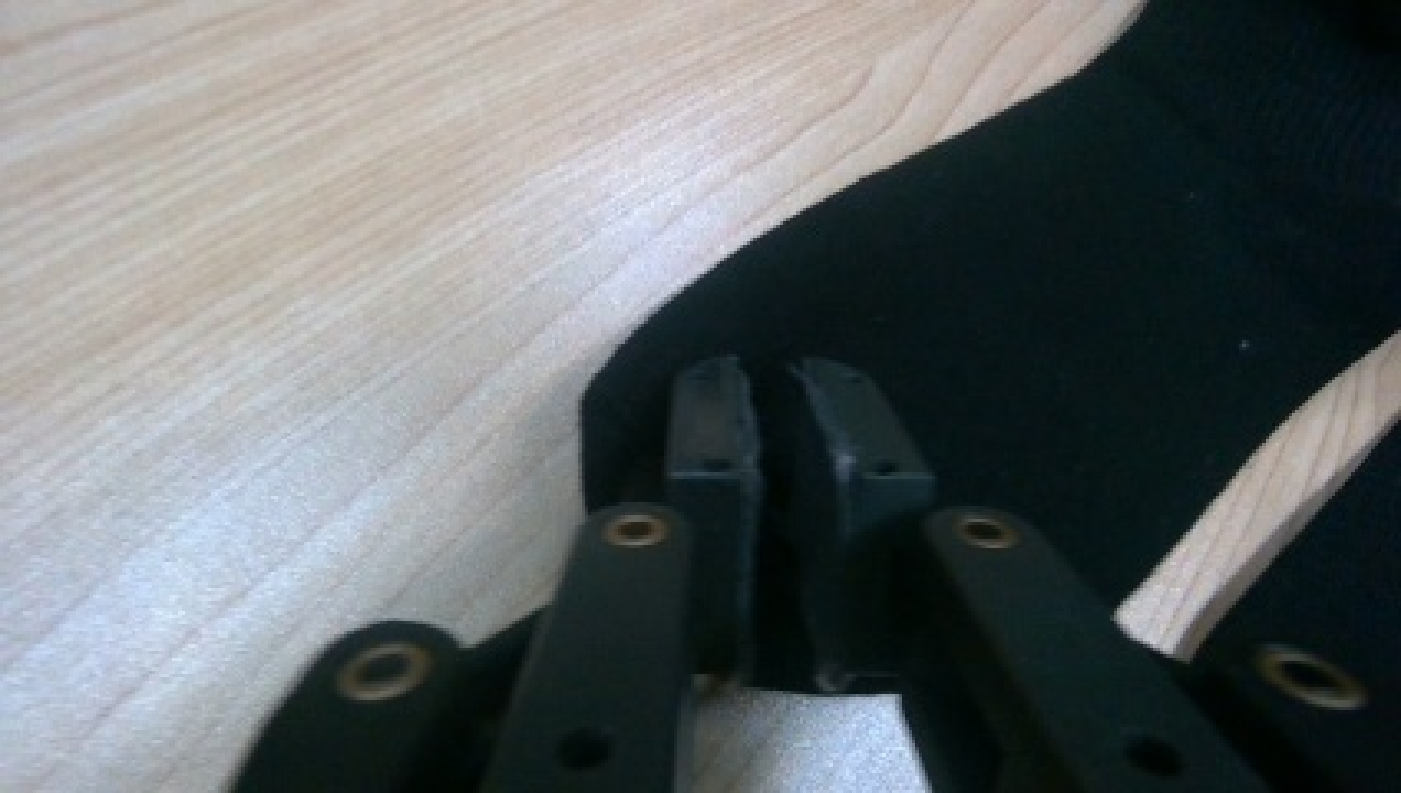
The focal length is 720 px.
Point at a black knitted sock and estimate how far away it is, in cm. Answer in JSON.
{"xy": [1101, 282], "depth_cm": 13.4}
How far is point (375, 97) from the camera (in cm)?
13.0
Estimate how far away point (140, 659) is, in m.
0.090
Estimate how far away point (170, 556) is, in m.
0.095
